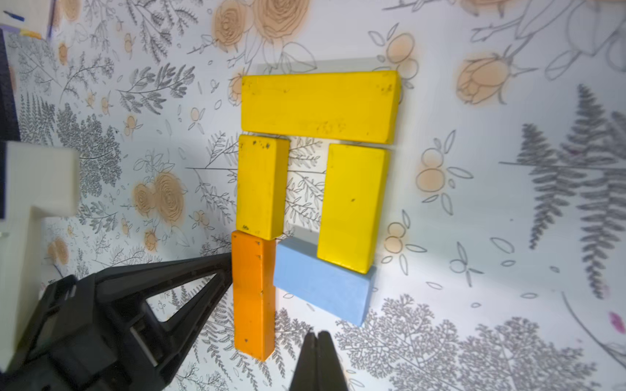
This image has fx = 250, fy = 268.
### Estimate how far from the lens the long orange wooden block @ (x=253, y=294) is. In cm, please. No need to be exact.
Somewhere near 17 cm.

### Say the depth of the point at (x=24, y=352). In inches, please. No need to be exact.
That's 4 in.

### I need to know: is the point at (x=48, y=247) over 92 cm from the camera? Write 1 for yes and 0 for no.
0

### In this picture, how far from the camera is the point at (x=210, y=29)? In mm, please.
I'd say 177 mm.

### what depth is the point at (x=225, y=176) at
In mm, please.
It's 187 mm away.

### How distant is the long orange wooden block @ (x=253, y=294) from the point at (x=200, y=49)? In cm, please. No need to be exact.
That's roughly 17 cm.

